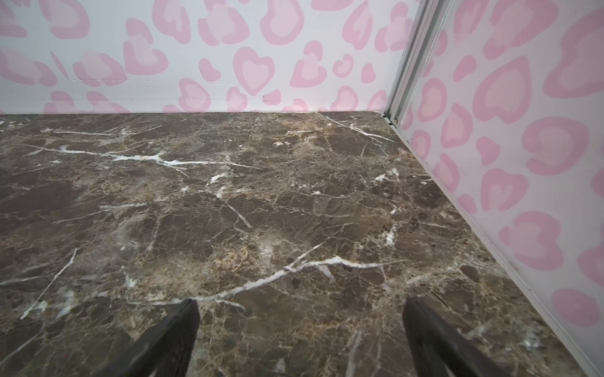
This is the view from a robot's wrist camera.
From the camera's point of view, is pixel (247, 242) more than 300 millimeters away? No.
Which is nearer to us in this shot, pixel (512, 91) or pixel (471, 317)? pixel (471, 317)
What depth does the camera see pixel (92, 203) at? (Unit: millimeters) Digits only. 231
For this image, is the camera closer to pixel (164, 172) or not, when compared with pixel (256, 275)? No.
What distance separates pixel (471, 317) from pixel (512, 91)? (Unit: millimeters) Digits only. 263
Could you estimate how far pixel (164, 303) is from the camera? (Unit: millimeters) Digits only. 170
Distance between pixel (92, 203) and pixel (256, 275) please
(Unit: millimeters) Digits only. 202
